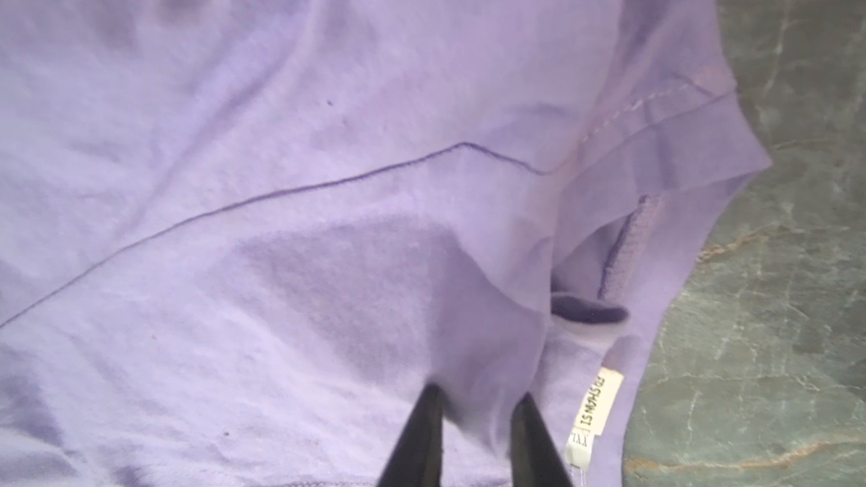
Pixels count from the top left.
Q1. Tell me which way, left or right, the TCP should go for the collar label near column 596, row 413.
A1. right

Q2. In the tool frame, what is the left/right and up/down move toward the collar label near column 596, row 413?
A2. right by 0.045 m and down by 0.041 m

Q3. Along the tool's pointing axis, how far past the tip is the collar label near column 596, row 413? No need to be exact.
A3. approx. 1 inch

